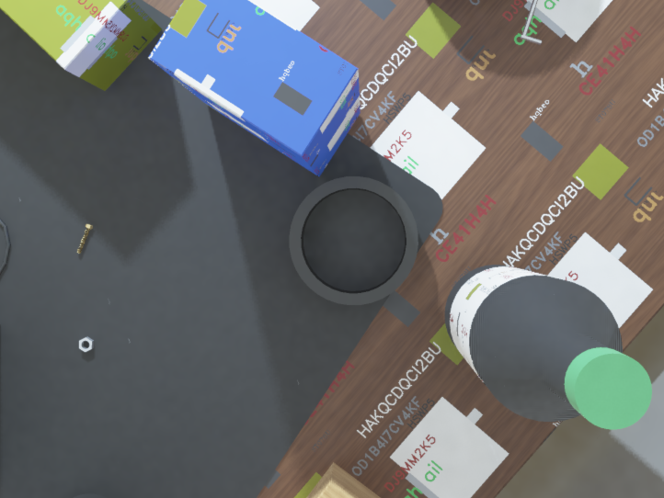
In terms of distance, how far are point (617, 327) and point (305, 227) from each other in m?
0.263

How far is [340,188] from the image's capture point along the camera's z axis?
2.001 feet

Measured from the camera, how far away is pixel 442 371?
2.084 feet

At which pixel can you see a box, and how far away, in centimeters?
(260, 73), 46.1 centimeters

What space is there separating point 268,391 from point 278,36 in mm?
287

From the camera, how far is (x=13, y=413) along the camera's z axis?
0.647 m

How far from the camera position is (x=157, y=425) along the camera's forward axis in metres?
0.643

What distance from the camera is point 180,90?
0.637 meters

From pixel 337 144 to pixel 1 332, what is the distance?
29.3 cm

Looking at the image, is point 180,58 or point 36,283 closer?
point 180,58

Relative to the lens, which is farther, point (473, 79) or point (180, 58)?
point (473, 79)

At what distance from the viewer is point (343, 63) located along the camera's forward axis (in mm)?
459

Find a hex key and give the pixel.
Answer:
(530, 17)

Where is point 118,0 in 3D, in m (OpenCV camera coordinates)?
(-0.138, -0.161, 0.550)

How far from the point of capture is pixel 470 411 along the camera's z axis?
635 mm

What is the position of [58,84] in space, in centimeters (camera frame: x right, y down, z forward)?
(-20.6, -12.4, 64.1)

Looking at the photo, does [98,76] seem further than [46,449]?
No

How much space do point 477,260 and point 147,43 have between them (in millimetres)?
295

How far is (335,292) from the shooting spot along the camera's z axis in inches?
24.08

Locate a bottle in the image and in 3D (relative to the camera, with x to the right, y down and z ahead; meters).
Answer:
(545,347), at (0.099, 0.046, 0.394)
